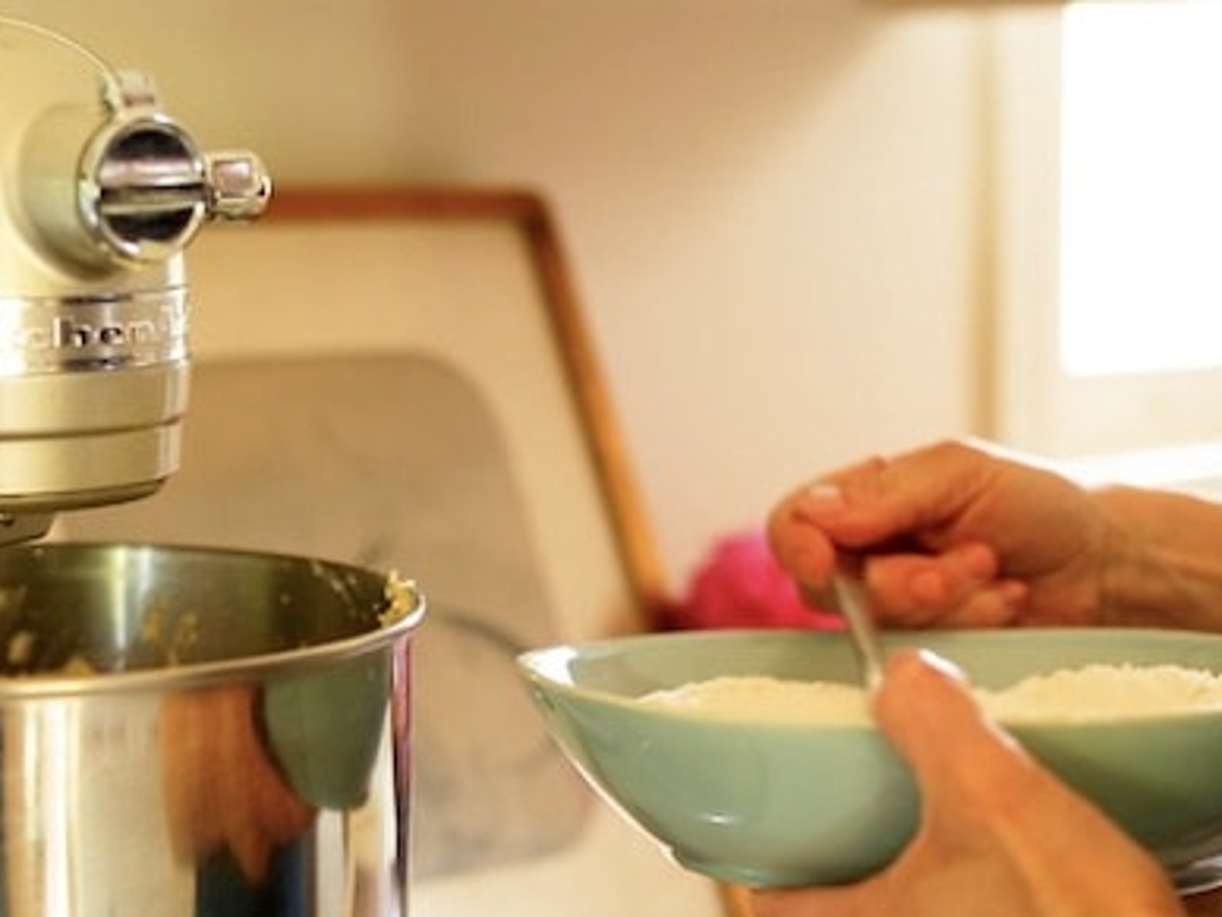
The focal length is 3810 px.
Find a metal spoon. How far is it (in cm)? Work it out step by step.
Location: (858, 622)
Endpoints: (842, 559), (873, 691)
Size in pixels = √((873 - 842)² + (691 - 559)²) = 136 px
Actual size ≈ 4.3 cm
Distance = focal length · actual size / size in pixels = 3810 · 4.3 / 136 = 120.5 cm
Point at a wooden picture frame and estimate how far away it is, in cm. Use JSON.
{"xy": [505, 556], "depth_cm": 137.7}
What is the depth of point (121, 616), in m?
1.117
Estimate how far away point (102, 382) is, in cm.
94.5
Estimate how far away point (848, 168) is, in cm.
155.5
